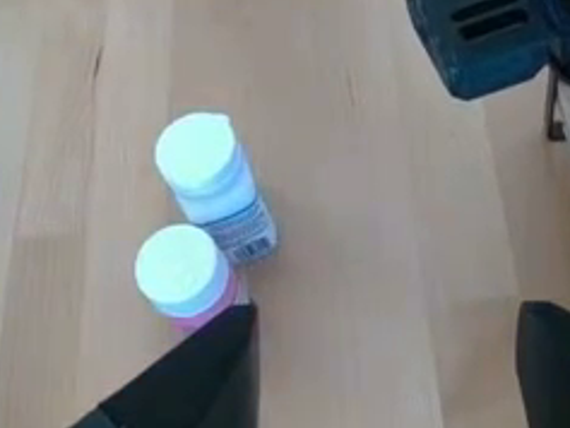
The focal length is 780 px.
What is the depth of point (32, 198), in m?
0.47
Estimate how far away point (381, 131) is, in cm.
44.5
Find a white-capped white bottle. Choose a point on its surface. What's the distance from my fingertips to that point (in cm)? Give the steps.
Where the fingertips would meet: at (402, 343), depth ~ 10.9 cm
White-capped white bottle: at (198, 152), depth ~ 36.0 cm
Ahead = object depth - fingertip depth = 36.0 - 10.9 = 25.1 cm
Right of the fingertips ~ -6.9 cm
Down from the fingertips ~ -4.5 cm
Distance = sqrt(ahead**2 + right**2 + down**2) = sqrt(25.1**2 + (-6.9)**2 + (-4.5)**2) = 26.4 cm
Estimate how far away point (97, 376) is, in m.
0.40
